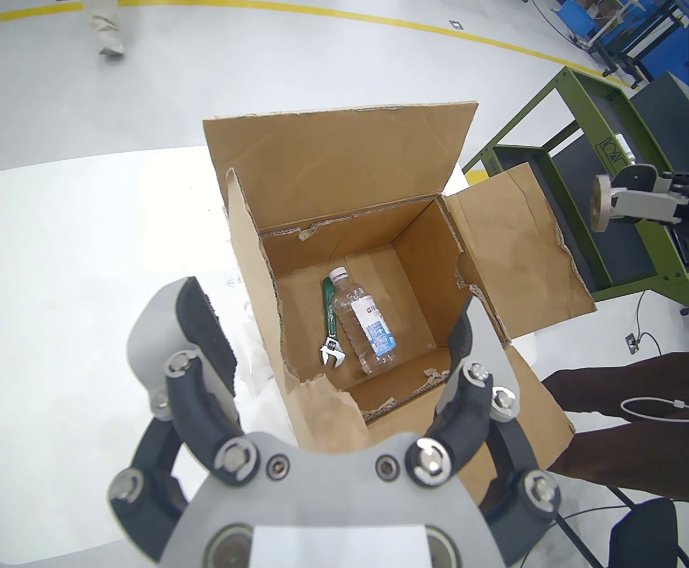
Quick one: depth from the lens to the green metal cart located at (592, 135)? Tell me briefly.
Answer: About 0.644 m.
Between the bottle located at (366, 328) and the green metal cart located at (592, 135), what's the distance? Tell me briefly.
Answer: I get 0.855 m.
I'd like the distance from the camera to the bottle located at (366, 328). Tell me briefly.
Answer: Depth: 0.397 m.
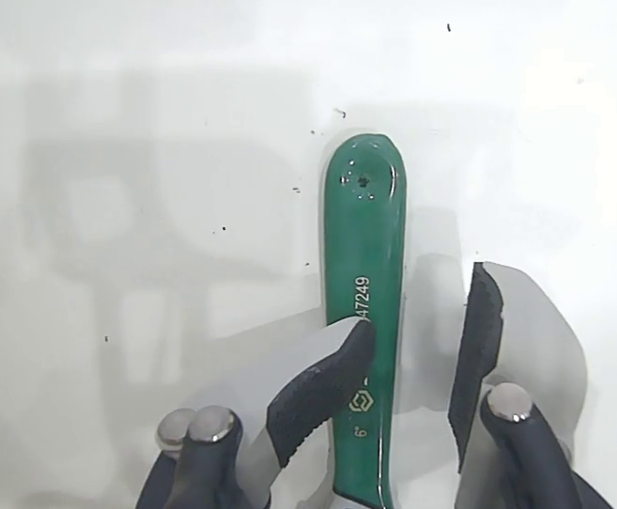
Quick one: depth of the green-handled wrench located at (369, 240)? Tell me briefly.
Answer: About 0.115 m.
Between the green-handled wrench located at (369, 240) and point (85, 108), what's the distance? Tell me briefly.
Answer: I get 0.078 m.
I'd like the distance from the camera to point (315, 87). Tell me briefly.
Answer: Depth: 0.118 m.
